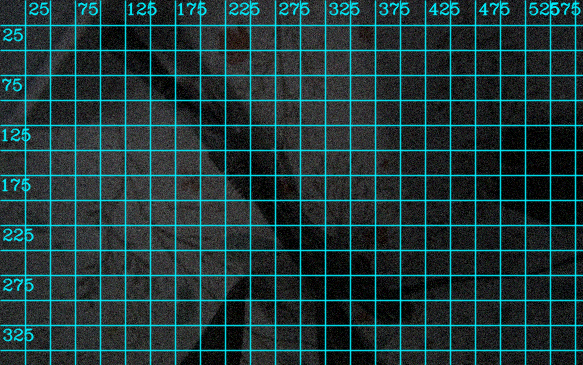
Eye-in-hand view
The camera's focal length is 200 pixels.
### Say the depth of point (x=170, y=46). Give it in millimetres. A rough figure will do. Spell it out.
Sixty-nine millimetres.

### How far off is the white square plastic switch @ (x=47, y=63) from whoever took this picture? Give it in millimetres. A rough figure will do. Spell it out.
Forty-nine millimetres.

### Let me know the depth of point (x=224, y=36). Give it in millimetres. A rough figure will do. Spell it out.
Seventy millimetres.

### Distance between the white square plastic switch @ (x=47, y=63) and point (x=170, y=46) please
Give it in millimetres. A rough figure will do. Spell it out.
Thirty-two millimetres.

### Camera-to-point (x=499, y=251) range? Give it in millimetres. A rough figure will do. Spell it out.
One hundred nine millimetres.

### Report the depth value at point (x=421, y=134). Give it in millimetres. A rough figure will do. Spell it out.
Eighty-seven millimetres.

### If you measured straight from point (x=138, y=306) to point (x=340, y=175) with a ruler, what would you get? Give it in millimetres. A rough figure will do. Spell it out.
One hundred ten millimetres.

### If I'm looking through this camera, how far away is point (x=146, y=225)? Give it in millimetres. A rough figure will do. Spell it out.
Eighty-seven millimetres.

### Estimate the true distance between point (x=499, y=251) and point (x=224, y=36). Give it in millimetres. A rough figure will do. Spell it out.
One hundred sixty-three millimetres.

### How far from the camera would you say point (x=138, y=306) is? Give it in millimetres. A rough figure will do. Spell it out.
Ninety-seven millimetres.

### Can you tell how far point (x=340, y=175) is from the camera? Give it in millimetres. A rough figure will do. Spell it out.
Eighty-eight millimetres.

